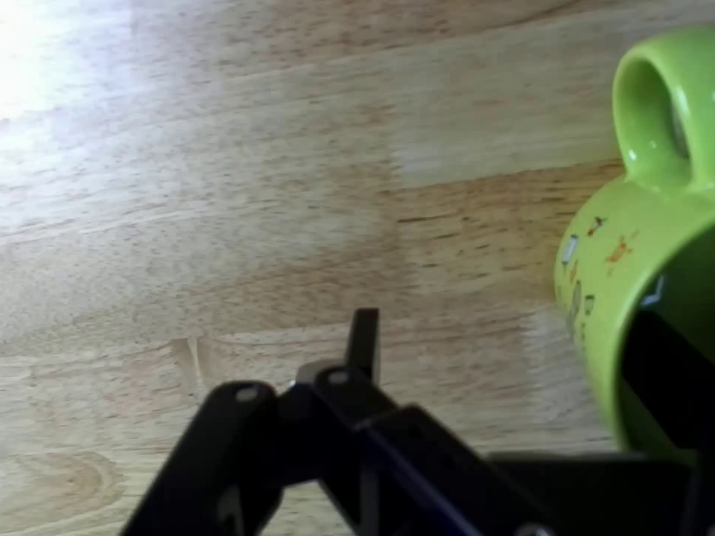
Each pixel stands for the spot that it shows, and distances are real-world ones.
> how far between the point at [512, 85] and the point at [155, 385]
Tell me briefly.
19.7 cm or so.
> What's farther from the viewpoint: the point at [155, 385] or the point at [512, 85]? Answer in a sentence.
The point at [155, 385] is the farther one.
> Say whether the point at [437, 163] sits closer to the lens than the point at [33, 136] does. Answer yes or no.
Yes.
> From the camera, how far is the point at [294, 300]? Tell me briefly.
Close to 22.9 cm.
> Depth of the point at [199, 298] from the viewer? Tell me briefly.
Looks like 23.8 cm.
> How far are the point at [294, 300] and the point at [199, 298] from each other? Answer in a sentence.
I get 4.2 cm.
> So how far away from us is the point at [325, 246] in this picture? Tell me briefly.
About 22.0 cm from the camera.
